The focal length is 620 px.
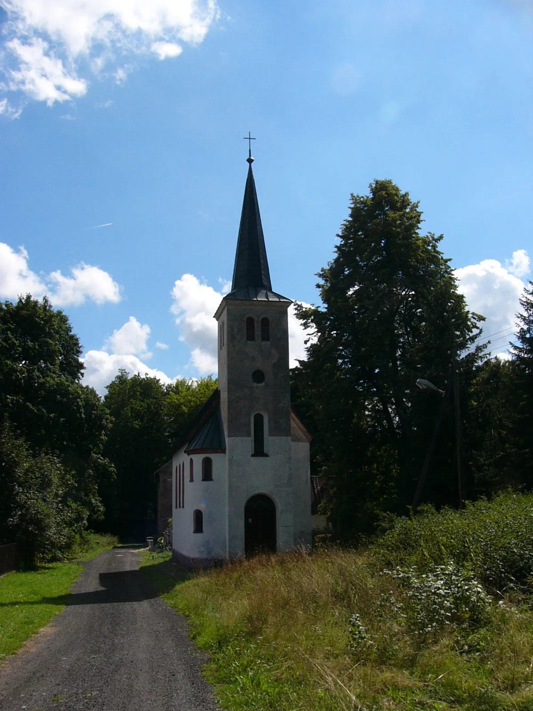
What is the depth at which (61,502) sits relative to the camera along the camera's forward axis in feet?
113

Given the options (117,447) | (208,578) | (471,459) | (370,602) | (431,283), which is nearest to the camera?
(370,602)

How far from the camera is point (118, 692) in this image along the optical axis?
8.10 m

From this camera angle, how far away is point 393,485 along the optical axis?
2833 centimetres

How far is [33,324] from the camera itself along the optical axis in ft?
118

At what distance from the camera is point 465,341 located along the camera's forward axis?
25984 mm

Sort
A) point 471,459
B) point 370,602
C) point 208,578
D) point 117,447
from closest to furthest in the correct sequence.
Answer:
point 370,602 < point 208,578 < point 471,459 < point 117,447

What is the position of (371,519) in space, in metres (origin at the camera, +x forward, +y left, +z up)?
(25.78, -4.35, -6.79)

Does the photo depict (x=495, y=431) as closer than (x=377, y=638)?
No

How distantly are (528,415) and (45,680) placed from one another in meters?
20.9

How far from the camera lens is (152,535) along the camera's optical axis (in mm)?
63719

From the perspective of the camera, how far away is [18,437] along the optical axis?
32.2 meters

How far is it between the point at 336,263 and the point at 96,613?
65.1ft

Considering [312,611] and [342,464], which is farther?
[342,464]

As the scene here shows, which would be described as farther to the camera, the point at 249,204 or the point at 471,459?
the point at 249,204

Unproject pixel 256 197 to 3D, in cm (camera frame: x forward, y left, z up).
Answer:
(3225, 54, 821)

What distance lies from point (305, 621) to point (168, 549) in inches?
1238

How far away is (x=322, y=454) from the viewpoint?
107ft

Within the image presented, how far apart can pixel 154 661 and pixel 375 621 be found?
11.8 ft

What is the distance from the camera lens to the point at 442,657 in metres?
7.59

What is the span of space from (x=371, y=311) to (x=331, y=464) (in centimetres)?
742

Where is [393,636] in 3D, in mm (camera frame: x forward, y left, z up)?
(8383, -1709, -3781)

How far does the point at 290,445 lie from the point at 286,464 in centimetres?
84
